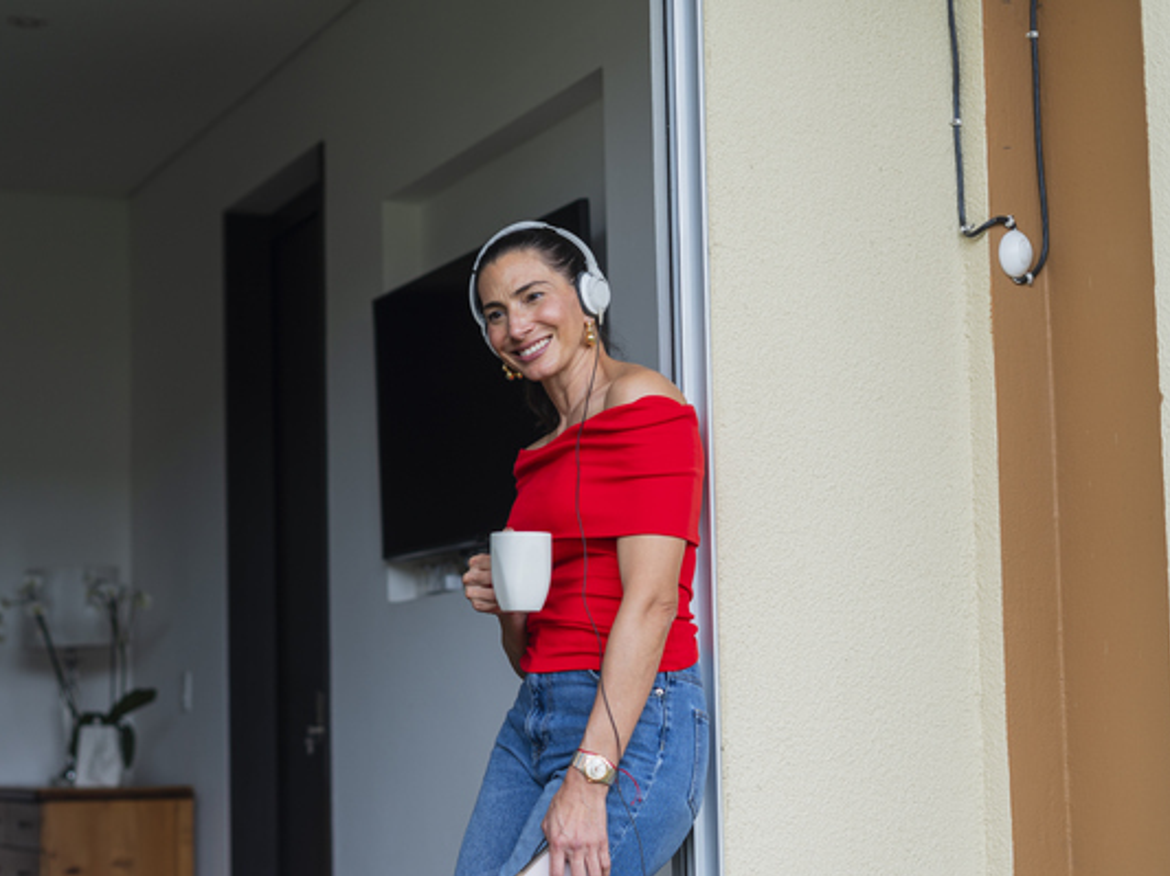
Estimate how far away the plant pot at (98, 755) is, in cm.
557.0
